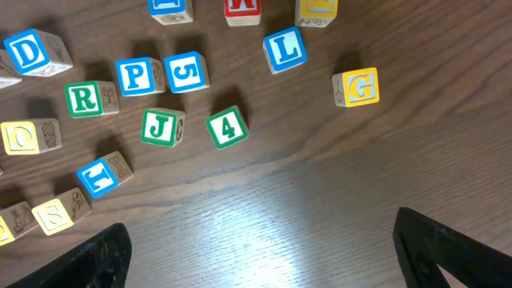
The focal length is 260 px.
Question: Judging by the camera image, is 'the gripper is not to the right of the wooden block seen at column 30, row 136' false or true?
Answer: False.

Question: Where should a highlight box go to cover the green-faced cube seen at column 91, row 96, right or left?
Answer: Left.

